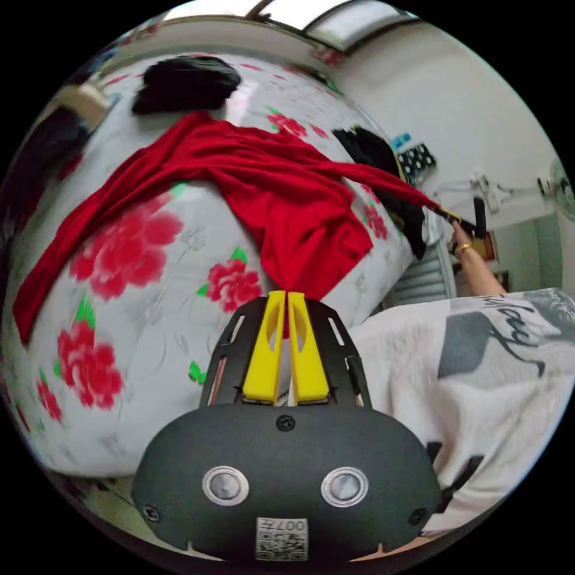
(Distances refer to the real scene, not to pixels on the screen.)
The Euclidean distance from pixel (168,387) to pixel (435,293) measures 216cm.
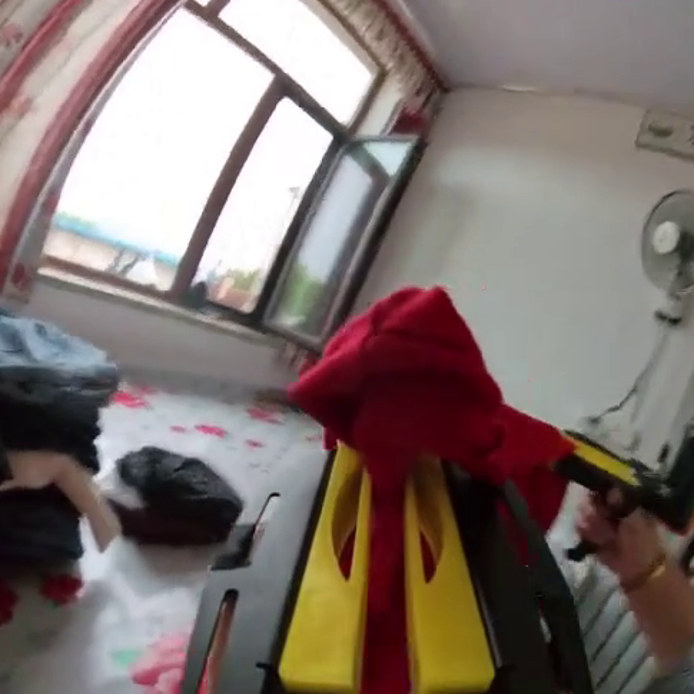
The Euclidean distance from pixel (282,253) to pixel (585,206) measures 231cm.
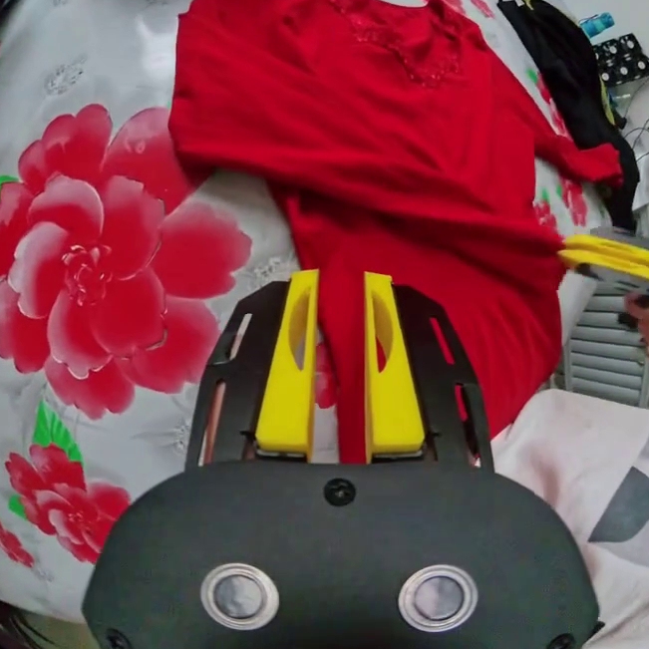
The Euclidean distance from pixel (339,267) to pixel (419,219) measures 9cm.
